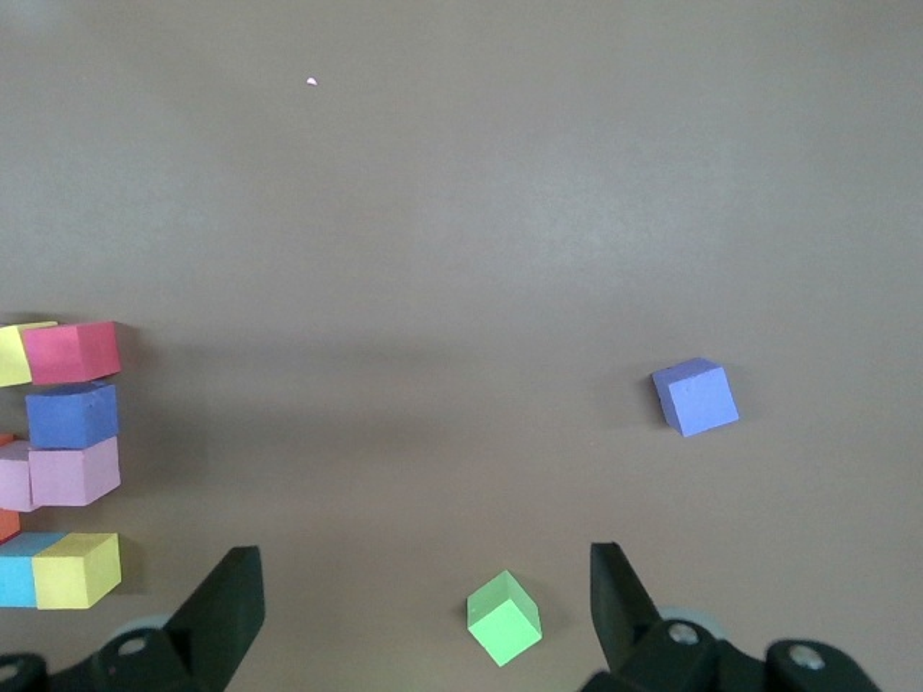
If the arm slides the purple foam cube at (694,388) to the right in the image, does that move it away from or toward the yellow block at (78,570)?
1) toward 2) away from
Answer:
2) away from
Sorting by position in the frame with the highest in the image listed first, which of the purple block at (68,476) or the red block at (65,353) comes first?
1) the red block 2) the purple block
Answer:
1) the red block
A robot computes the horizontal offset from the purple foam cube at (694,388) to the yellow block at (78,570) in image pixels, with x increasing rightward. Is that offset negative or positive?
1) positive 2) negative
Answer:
2) negative
